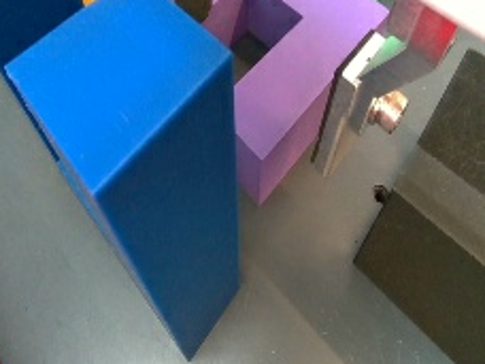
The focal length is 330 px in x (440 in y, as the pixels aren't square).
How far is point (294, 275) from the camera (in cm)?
14.3
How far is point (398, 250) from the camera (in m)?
0.12
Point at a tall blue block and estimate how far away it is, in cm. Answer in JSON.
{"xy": [132, 96], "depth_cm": 5.6}
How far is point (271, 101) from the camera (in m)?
0.15
